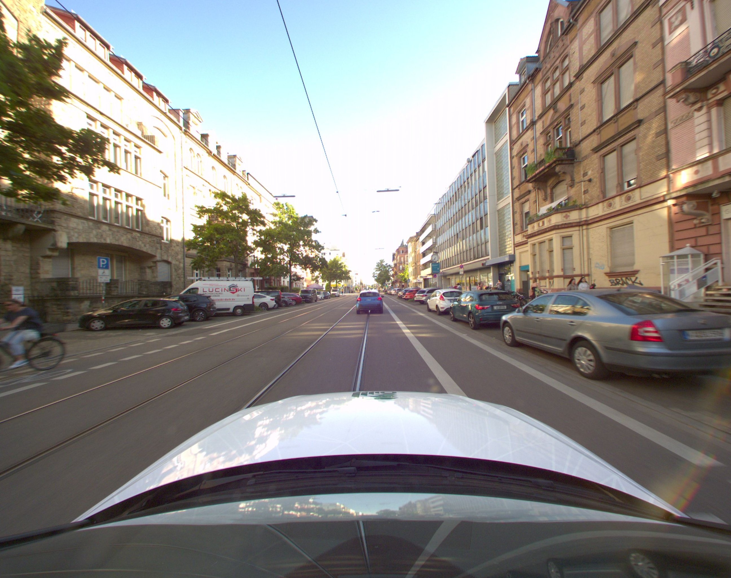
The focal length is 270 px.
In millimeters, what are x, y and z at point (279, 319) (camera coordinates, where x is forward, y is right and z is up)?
(14851, -4958, -1736)

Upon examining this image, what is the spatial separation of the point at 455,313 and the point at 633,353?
27.4ft

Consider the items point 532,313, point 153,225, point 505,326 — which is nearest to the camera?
point 532,313

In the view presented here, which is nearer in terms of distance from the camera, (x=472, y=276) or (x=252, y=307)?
(x=252, y=307)

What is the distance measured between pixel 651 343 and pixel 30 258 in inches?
934

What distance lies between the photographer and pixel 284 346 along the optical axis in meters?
7.50

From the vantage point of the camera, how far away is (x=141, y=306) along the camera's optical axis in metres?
12.7

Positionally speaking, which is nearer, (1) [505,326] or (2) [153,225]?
(1) [505,326]

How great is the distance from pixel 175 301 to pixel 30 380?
8624 millimetres

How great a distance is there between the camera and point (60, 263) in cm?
1564

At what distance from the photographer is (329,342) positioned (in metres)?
7.84

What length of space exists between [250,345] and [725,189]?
16.4m

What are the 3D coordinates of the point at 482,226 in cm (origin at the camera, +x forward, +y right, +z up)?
(3086, 1262, 673)

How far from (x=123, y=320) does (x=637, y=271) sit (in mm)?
23655

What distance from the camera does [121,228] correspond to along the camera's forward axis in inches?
700

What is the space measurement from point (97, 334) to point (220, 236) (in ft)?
28.0

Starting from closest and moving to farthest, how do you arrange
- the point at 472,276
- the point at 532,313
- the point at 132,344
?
the point at 532,313 < the point at 132,344 < the point at 472,276

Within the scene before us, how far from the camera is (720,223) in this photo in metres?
9.65

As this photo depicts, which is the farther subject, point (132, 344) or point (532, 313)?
point (132, 344)

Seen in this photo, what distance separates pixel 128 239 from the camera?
18.2 meters

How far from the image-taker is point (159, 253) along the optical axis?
20887 millimetres

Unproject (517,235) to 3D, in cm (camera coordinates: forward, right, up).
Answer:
(2325, 1245, 436)

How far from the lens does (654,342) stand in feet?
12.3
